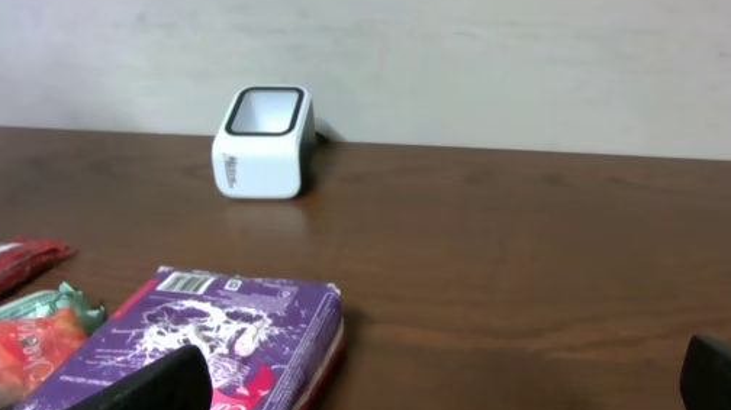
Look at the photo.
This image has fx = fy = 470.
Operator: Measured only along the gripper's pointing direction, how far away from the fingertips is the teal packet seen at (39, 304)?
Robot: 174 millimeters
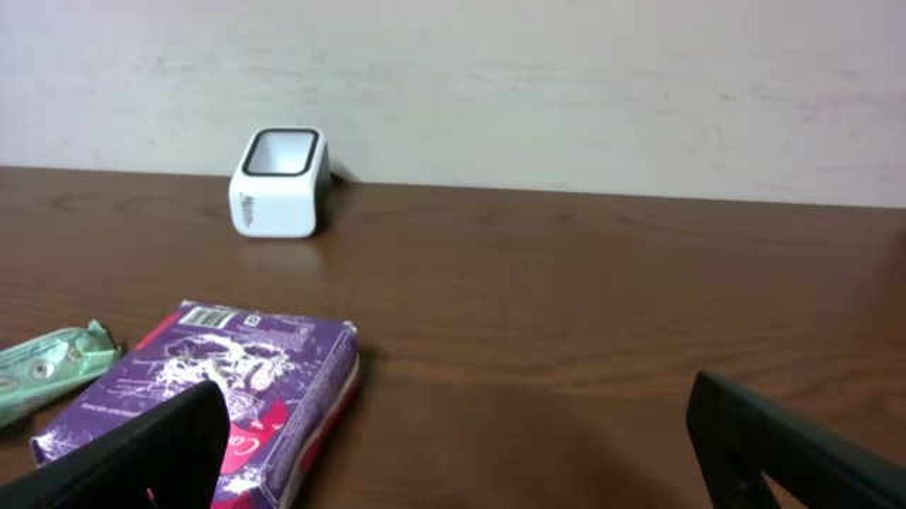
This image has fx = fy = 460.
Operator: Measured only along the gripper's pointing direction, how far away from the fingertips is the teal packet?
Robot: 162 millimeters
